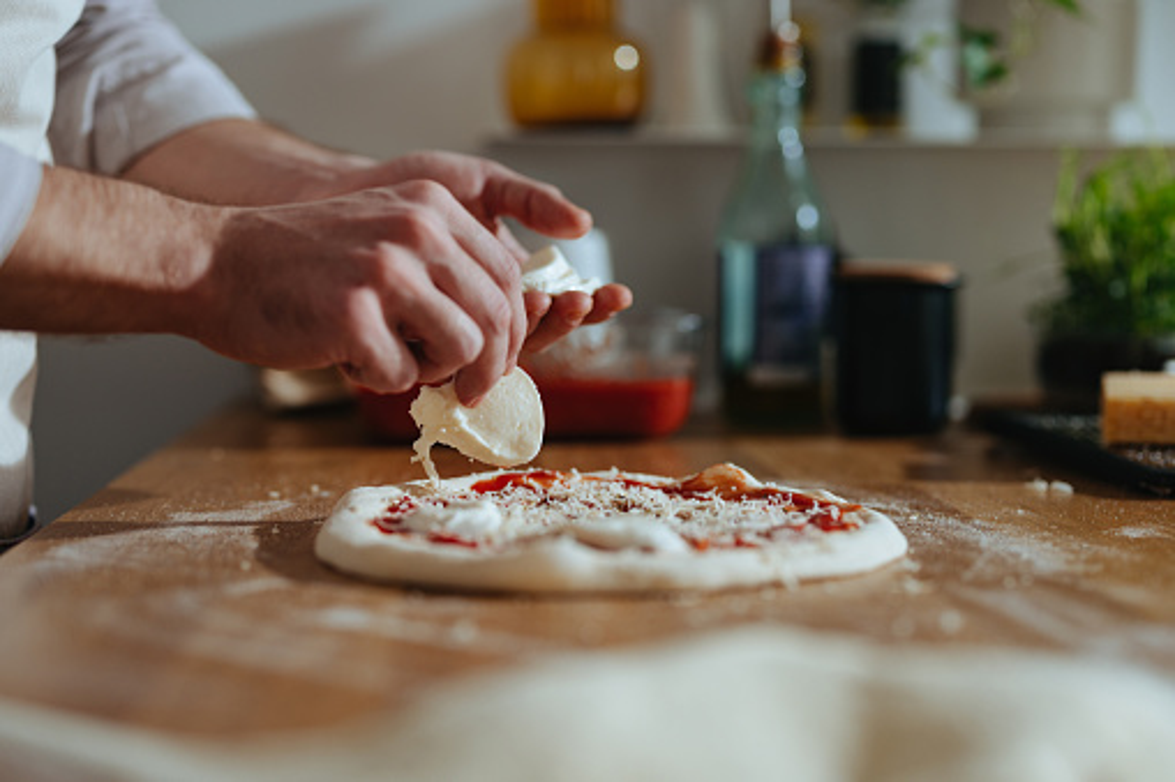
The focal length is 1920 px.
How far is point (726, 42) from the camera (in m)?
1.497
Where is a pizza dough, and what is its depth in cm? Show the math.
Pixel: (601, 531)
Opposite edges: (319, 536), (901, 536)
Apparent span = 901 − 319 = 582 px
True span ≈ 28.6 cm
Distance = focal length × true span / apparent span = 1920 × 28.6 / 582 = 94.4 cm
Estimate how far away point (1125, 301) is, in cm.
134.5
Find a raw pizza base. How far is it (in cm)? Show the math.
Pixel: (587, 559)
Opposite edges: (315, 545), (901, 554)
Apparent span = √((901 − 315)² + (554 − 545)²) = 586 px
True span ≈ 27.7 cm
Distance = focal length × true span / apparent span = 1920 × 27.7 / 586 = 90.8 cm
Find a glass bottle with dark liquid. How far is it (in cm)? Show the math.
Pixel: (774, 257)
Opposite edges: (774, 427), (783, 21)
Apparent span = √((783 − 774)² + (427 − 21)²) = 406 px
True span ≈ 29.5 cm
Distance = focal length × true span / apparent span = 1920 × 29.5 / 406 = 139.5 cm
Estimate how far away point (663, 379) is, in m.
1.282
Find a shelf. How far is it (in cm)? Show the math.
Pixel: (811, 141)
Opposite edges: (488, 137), (1171, 141)
Apparent span = √((1171 − 488)² + (141 − 137)²) = 683 px
True span ≈ 51.6 cm
Distance = focal length × true span / apparent span = 1920 × 51.6 / 683 = 145.1 cm
